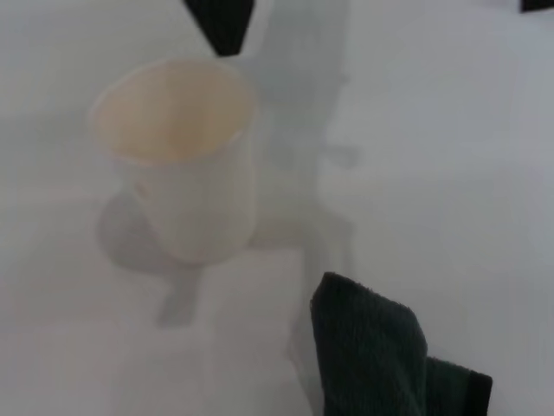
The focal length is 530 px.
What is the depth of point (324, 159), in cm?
31.4
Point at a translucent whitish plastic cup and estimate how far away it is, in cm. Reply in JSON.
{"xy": [174, 121], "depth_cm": 25.2}
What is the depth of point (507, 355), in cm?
23.0
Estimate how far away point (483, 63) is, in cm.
36.1
